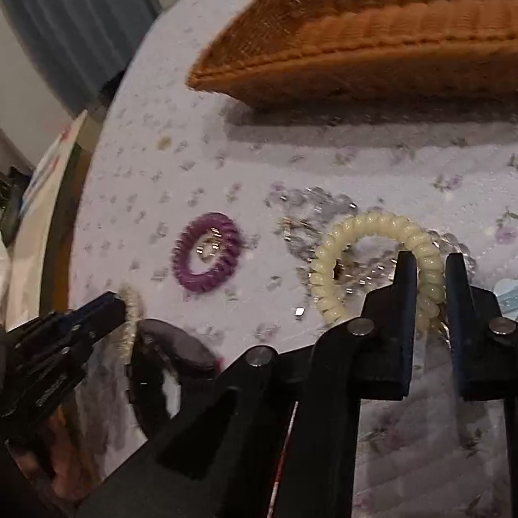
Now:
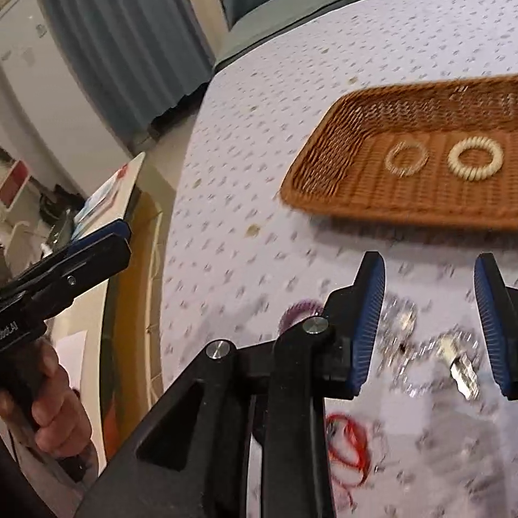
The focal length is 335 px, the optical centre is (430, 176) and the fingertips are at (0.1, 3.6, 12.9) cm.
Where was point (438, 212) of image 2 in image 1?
[392, 45]
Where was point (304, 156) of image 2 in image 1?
[222, 35]
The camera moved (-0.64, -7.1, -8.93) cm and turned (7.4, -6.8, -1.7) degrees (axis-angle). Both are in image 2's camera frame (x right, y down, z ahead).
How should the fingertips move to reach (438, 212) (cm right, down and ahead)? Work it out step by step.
Match in image 1: (392, 45)
Lens distortion: small
With the camera's turn undone = (392, 45) rotated by (-7.4, 6.8, 1.7) degrees = (436, 93)
Shift in y = 93 - 212 = -119 px
Pixels from centre = 93 - 176 = -83 px
Depth = (focal length * move down - pixels from centre * move ahead) / shift = (335 * (-7.1) - (-83) * (-8.93)) / (-119) = (-2378.5 - 741.19) / (-119) = -3119.69 / (-119) = 26.2 cm
Right of the camera = (x - centre x) * depth / focal length = (438 - 430) * 26.2 / 335 = 0.6 cm
Down from the camera = (y - centre y) * depth / focal length = (212 - 176) * 26.2 / 335 = 2.8 cm
Offset = (right, down, depth) - fingertips = (0.6, 2.8, 26.2) - (0.1, 3.6, 12.9) = (0.5, -0.8, 13.3) cm
Would the fingertips close on that exact spot? no
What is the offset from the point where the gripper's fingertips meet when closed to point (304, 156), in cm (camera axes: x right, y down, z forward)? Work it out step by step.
Match in image 1: (222, 35)
Lens distortion: too large to triangulate
Depth: about 35.0 cm
Right of the camera: about -13.8 cm
Down from the camera: about -2.2 cm
Offset = (right, down, depth) - fingertips = (-13.8, -2.2, 35.0) - (0.1, 3.6, 12.9) = (-13.9, -5.8, 22.1) cm
Would the fingertips close on that exact spot? no
